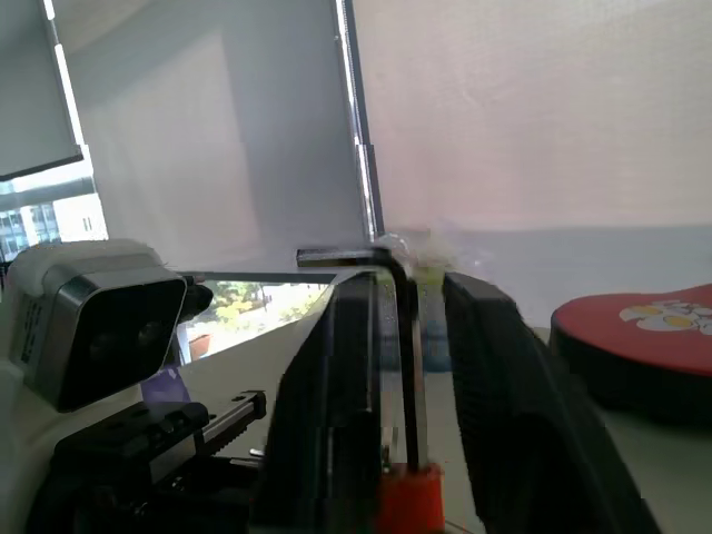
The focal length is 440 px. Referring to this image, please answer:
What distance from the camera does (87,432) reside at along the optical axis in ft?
0.45

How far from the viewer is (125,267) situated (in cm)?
13.2

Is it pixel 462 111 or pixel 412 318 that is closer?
pixel 412 318

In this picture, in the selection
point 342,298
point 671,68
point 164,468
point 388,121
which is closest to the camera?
point 342,298

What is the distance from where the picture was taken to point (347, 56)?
2.869 ft

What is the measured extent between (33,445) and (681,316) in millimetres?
482

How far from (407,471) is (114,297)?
91 millimetres

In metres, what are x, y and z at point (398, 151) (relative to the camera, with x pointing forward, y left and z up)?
(0.883, -0.097, 0.229)

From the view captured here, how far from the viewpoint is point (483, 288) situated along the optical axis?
0.274 feet

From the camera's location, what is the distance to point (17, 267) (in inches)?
4.71

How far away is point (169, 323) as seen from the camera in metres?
0.15

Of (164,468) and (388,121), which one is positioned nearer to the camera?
(164,468)

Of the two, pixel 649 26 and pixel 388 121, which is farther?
pixel 388 121

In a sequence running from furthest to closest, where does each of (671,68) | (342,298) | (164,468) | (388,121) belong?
(388,121) > (671,68) > (164,468) > (342,298)

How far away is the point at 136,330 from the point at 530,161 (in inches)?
28.70

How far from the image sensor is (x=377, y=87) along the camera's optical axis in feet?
2.87

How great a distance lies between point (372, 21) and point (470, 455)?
0.93 m

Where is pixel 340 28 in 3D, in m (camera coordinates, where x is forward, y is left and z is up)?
(0.861, 0.019, 0.469)

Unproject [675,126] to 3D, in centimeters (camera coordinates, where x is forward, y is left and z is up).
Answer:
(59.6, -44.6, 19.2)

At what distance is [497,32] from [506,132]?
161 mm

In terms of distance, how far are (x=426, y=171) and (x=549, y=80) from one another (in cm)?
26.1

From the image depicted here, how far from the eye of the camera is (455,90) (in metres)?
0.79

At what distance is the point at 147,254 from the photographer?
146 millimetres
